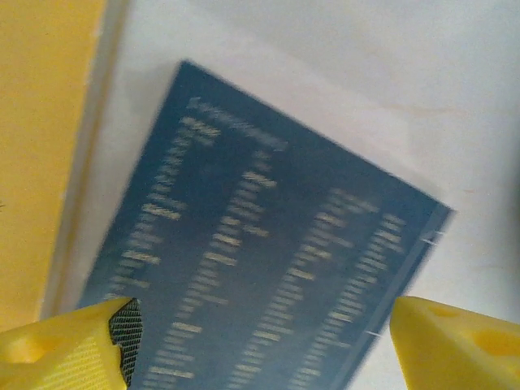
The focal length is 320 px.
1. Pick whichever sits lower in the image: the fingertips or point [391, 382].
point [391, 382]
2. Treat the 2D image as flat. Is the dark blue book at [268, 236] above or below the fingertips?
above
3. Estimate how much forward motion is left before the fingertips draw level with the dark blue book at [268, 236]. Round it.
roughly 4 cm
